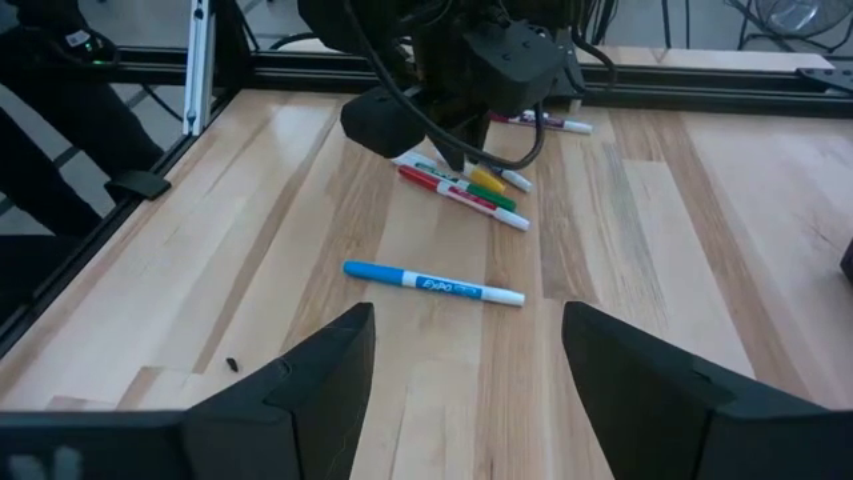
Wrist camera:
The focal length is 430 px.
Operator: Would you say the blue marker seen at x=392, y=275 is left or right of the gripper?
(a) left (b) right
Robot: a
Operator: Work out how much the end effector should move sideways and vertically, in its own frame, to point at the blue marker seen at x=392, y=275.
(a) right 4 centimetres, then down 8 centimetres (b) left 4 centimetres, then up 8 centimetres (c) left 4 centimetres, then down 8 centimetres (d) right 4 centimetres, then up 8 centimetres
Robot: c
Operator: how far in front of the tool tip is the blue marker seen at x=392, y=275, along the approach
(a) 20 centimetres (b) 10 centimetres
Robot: a
